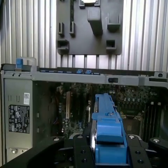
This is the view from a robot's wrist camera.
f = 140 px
> Of the blue bracket at (107, 126) and the point at (5, 109), which sits deeper in the scene?
the point at (5, 109)
> Of the point at (67, 81) and the point at (33, 47), which sits deeper in the scene?
the point at (33, 47)
> Of the point at (132, 109) and the point at (57, 151), which sits deeper in the scene?
the point at (132, 109)
> Work out how far the blue bracket at (107, 126) is from the point at (15, 16). Report lengths in centimeters.
51.4 cm
> what is distance of the point at (109, 89) to the camera
Report lengths in centimeters.
43.2 cm
